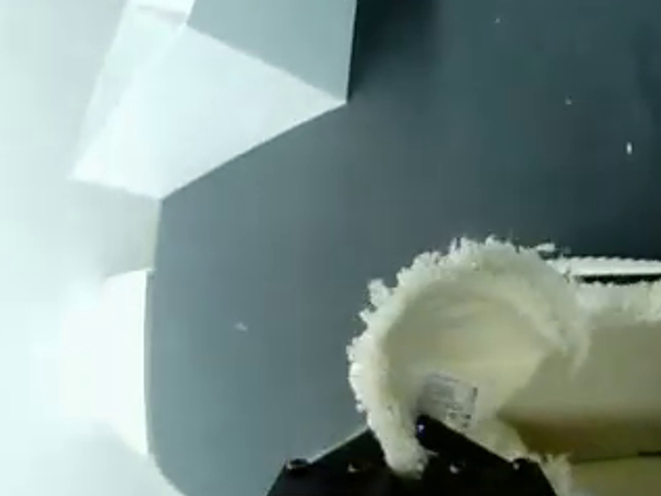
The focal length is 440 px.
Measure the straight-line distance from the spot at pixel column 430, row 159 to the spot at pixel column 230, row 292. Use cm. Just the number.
23.4
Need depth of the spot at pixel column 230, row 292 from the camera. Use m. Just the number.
0.409
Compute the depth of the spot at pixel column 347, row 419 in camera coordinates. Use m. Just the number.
0.277
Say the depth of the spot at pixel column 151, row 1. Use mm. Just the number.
556
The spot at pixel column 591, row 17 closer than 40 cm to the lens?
Yes
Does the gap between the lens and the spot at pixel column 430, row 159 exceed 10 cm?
Yes
